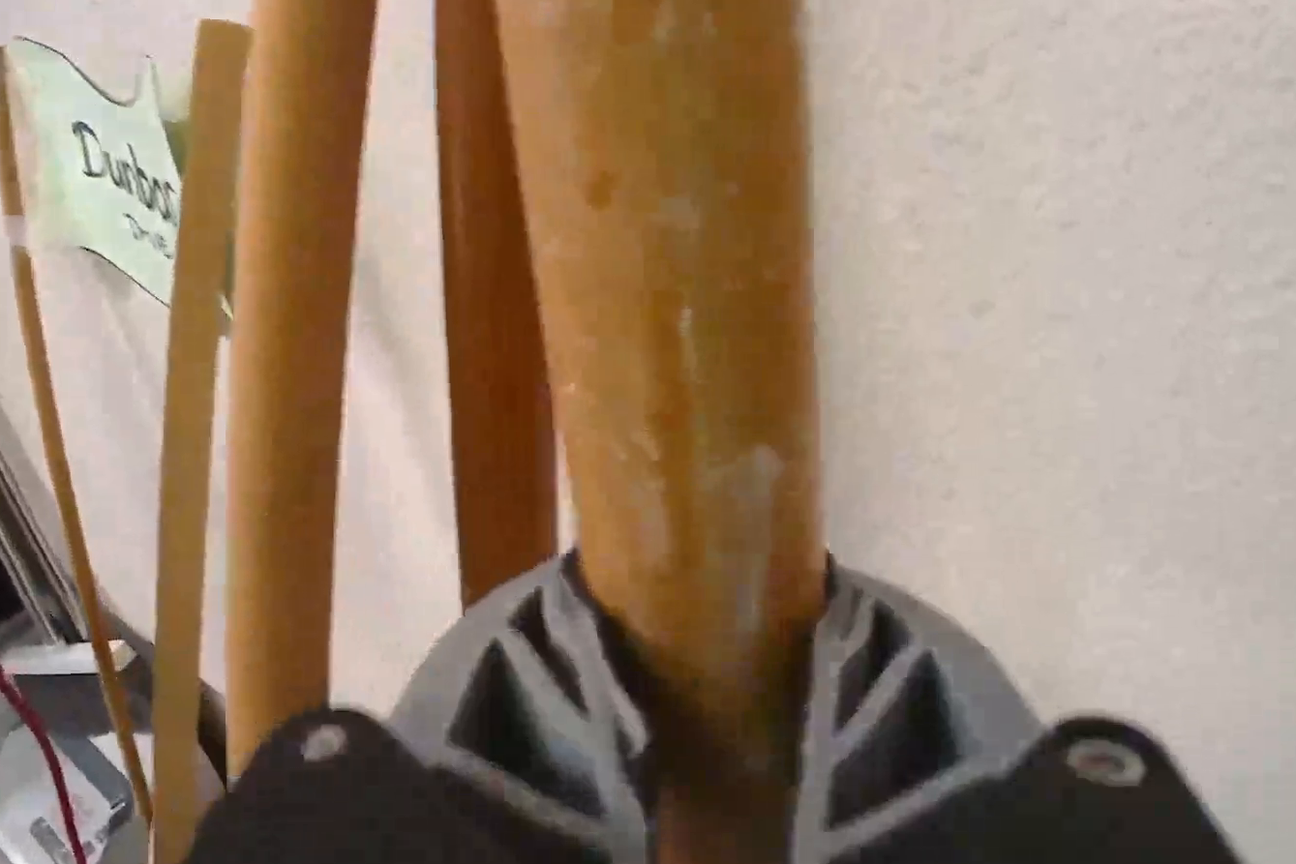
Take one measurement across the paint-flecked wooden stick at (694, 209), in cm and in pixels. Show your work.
True span ≈ 2.8 cm
Edge pixels: (529, 218), (807, 204)
Apparent span = √((807 − 529)² + (218 − 204)²) = 278 px
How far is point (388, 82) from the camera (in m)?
0.35
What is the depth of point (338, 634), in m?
0.62
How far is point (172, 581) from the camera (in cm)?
38.5
